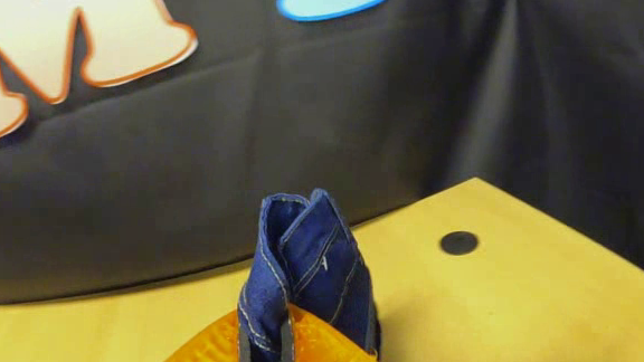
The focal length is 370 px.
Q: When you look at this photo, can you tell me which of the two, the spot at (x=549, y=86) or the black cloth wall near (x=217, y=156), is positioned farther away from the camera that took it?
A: the spot at (x=549, y=86)
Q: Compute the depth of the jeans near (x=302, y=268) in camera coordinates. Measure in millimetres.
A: 157 millimetres
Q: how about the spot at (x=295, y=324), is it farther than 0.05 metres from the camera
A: yes
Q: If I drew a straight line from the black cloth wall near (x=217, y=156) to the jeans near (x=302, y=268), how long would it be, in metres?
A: 0.336 metres
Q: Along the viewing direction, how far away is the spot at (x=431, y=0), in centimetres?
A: 49.7 centimetres
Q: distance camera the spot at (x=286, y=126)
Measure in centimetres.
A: 47.7 centimetres
